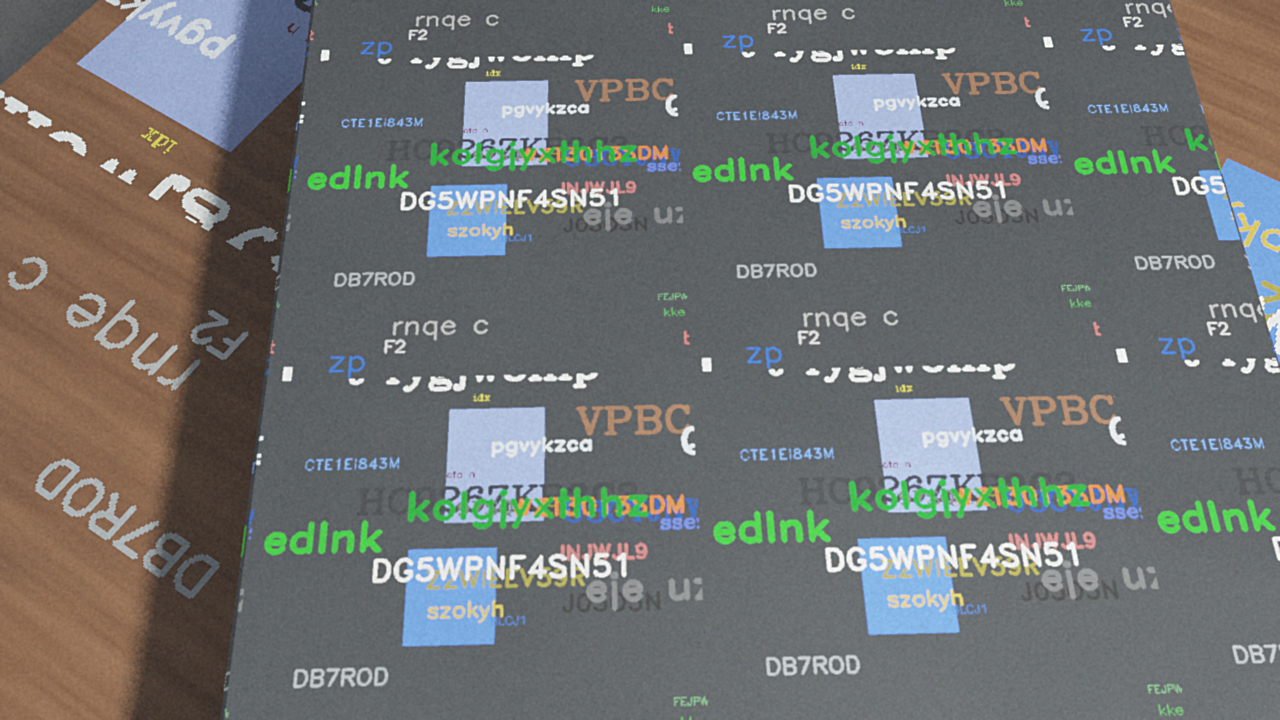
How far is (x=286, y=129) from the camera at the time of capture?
1.022ft

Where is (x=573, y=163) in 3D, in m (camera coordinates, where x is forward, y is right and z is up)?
(0.229, -0.011, 0.034)

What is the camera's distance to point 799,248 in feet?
0.723

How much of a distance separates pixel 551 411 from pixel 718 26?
8.5 centimetres

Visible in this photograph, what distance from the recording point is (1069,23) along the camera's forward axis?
24.5 cm

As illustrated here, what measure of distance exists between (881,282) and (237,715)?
0.118 metres

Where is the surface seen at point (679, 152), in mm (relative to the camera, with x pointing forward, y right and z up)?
(230, 7, 36)

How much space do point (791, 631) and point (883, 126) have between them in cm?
9.4

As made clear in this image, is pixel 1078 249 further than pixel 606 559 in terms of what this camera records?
Yes

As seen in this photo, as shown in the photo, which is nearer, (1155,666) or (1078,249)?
(1155,666)

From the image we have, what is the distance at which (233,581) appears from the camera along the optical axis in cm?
25.7

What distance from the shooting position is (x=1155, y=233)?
0.222 m

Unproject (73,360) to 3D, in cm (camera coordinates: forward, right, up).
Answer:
(28.1, -12.0, 0.0)

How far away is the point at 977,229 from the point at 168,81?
0.201 meters

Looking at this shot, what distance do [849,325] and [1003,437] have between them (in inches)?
1.17

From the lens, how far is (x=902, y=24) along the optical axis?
0.803 ft

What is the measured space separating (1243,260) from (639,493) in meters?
0.108

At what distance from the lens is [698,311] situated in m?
0.214

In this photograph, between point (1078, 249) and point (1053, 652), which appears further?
point (1078, 249)

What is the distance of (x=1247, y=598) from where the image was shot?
19.1cm

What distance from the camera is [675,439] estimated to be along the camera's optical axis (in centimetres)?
20.3
